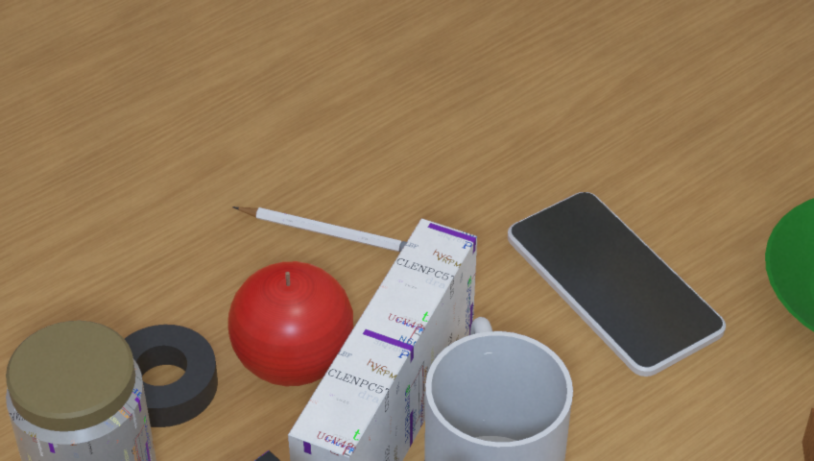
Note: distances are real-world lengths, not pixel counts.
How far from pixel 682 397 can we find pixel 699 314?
6.3 centimetres

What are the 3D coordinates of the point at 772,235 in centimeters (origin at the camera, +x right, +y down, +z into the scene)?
(24.0, 0.3, 111.4)

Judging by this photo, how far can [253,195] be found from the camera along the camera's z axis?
1.173m

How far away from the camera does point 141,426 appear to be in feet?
3.018

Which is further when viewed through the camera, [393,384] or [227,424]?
[227,424]

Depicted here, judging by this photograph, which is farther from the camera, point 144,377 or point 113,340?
point 144,377

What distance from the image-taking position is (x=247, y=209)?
1.155 meters

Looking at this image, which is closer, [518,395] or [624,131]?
[518,395]

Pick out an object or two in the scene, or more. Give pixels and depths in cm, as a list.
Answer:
- jar (78,396): 88.4 cm
- phone (616,283): 110.6 cm

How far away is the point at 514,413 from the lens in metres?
1.006

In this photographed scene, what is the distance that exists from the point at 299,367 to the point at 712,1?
504mm

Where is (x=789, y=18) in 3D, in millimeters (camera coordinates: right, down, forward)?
(295, -163, 1308)

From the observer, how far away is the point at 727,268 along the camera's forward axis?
1.127 m

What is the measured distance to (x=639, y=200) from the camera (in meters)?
1.171

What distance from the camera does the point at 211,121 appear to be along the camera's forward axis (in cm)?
122.5

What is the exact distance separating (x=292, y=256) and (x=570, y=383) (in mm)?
268

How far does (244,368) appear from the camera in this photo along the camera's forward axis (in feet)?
3.499

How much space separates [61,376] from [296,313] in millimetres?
166
